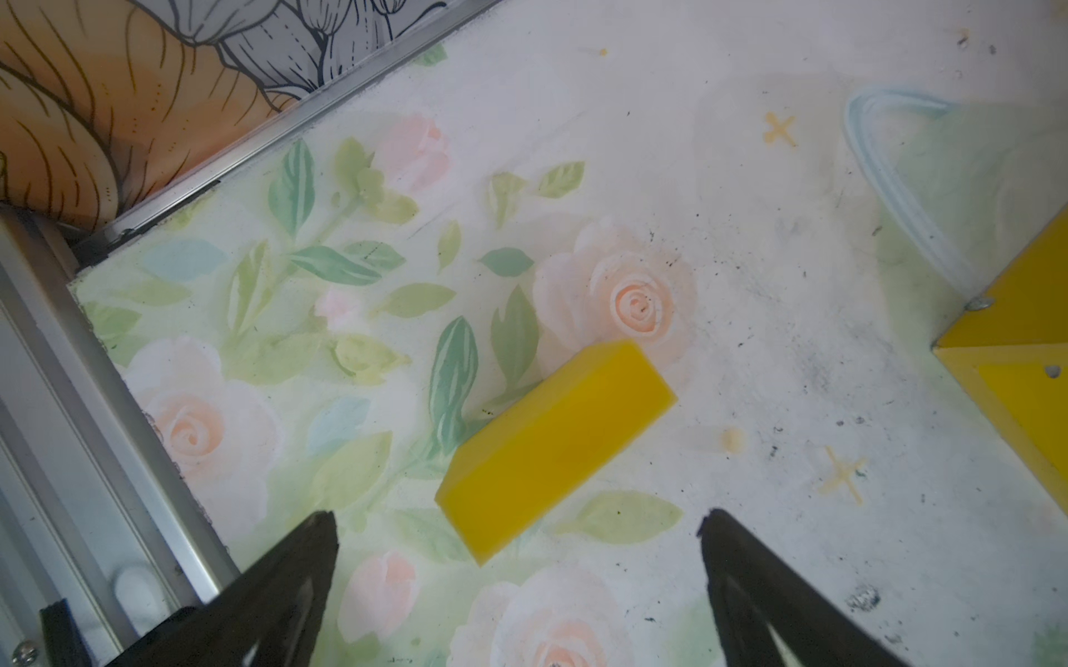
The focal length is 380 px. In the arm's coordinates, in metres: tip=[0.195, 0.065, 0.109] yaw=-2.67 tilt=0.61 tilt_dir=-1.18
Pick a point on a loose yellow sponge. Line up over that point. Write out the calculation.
Loose yellow sponge: at (555, 445)
Where the gripper would land: (512, 500)
Error right in the picture: about 0.015 m
Error up in the picture: about 0.016 m
Picture right, in the arm's axes = (cos(yaw), sin(yaw)) = (cos(-2.67), sin(-2.67)) = (-0.891, -0.454)
Picture up, in the arm's axes = (-sin(yaw), cos(yaw)) = (0.454, -0.891)
Move = error right * picture right + error up * picture up = 0.015 * (-0.891, -0.454) + 0.016 * (0.454, -0.891) = (-0.006, -0.021) m
Goal = tip + move = (0.195, 0.065) + (-0.006, -0.021) = (0.189, 0.044) m
Distance to move = sqrt((-0.006)^2 + (-0.021)^2) = 0.022 m
Lined up before moving (within 0.02 m)? 0.022 >= 0.02, so no
